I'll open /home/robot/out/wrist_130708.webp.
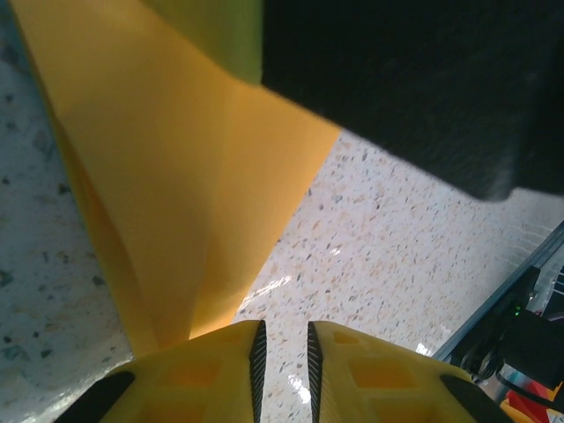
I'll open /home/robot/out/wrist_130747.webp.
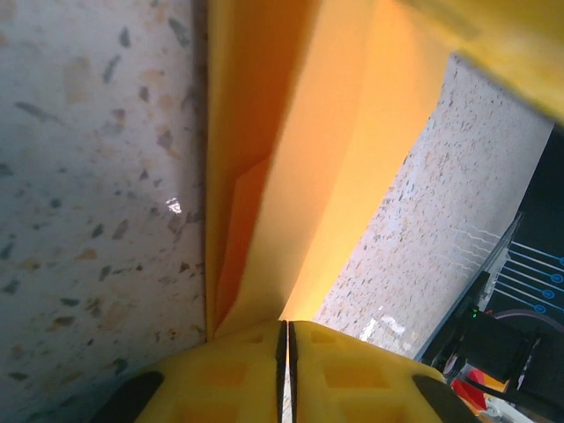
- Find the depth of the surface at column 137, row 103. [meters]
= 0.046
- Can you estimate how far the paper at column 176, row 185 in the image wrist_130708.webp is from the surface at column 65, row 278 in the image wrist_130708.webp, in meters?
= 0.031
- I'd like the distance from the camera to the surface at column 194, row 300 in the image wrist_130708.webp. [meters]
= 0.097
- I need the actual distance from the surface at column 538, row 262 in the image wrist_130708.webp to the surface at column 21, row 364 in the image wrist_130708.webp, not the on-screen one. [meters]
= 0.543
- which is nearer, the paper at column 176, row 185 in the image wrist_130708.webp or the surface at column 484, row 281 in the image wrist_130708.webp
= paper at column 176, row 185 in the image wrist_130708.webp
